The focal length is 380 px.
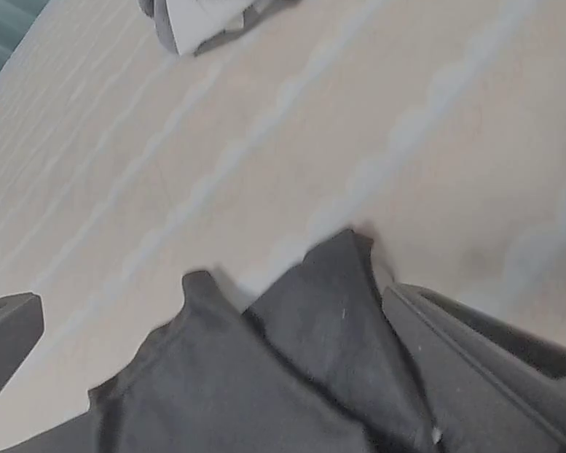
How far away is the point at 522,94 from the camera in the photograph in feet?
0.485

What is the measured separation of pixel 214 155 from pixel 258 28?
10.3 cm

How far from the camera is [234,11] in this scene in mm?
230

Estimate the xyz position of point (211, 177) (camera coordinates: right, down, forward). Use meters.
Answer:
(-0.046, -0.031, 0.245)

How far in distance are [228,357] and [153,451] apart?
7.4 centimetres

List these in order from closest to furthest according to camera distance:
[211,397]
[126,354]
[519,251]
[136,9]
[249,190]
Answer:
1. [519,251]
2. [211,397]
3. [249,190]
4. [126,354]
5. [136,9]

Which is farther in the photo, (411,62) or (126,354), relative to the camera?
(126,354)

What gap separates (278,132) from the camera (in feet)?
0.726

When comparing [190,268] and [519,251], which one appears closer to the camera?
[519,251]

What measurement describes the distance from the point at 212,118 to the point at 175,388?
0.175 m

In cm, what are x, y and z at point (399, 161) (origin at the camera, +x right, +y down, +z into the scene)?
(5.5, -2.8, 17.6)

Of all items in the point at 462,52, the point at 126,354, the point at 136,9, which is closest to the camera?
the point at 462,52

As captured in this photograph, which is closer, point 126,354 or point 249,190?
point 249,190

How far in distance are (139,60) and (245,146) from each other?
210 millimetres

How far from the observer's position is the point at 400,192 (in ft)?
0.570

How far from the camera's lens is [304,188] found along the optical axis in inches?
8.01

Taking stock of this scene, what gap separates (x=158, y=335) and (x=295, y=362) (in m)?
0.095

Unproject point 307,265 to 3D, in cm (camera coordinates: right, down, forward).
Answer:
(1.1, 1.7, 17.7)

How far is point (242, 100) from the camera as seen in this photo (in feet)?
0.805

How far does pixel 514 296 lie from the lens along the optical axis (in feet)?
0.459

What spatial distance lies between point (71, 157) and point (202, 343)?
304 mm

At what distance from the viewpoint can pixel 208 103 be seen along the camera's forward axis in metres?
0.265

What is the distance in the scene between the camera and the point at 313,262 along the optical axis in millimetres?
175
